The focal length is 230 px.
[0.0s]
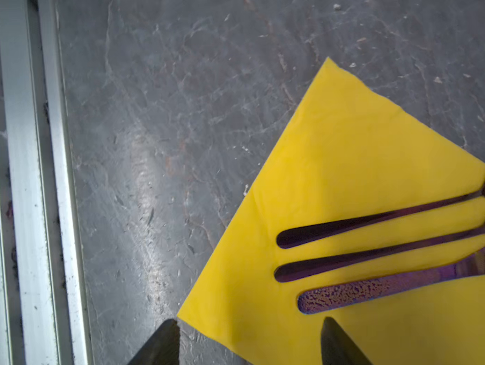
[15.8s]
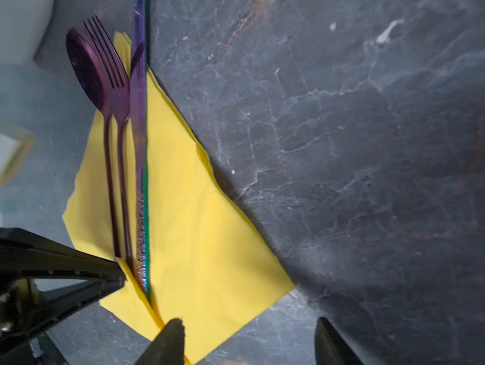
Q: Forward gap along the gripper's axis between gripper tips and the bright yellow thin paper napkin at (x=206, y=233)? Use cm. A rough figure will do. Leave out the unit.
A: 5
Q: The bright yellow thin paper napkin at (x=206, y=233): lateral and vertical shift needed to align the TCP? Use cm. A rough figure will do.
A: 2 left / 1 up
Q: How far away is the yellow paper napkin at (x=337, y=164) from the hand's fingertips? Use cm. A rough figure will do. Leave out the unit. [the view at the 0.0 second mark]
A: 12
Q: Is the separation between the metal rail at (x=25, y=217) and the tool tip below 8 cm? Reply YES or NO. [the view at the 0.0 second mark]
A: NO.
